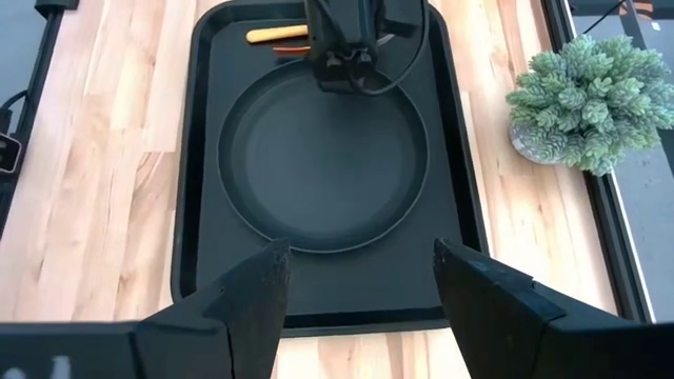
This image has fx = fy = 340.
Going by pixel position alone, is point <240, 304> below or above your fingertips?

Below

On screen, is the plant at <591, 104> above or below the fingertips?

Above

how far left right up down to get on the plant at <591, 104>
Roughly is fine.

Right: 24 cm and up: 2 cm

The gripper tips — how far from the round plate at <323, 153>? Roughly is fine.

Approximately 33 cm

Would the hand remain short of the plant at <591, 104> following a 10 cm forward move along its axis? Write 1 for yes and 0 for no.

1

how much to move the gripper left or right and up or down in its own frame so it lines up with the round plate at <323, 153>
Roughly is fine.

Left: 2 cm and down: 5 cm

